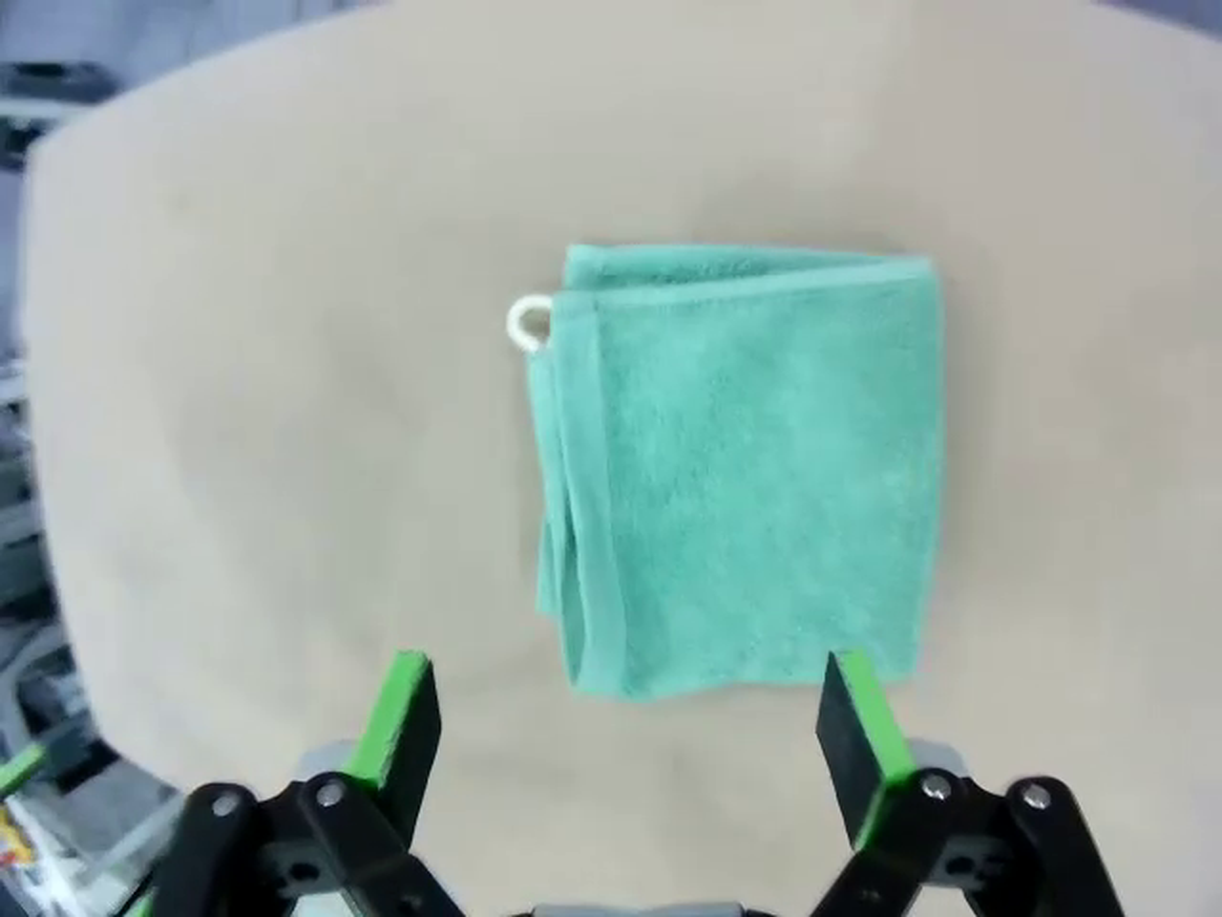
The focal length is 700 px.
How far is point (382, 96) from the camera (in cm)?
30.6
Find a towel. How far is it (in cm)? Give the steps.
Pixel: (745, 469)
Edges: (543, 471), (944, 471)
Apparent size = 944 − 543 = 401 px
True size ≈ 18.4 cm
Depth = focal length × true size ÷ apparent size = 700 × 18.4 ÷ 401 = 32.1 cm
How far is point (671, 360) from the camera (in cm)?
29.5
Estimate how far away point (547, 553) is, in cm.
33.9
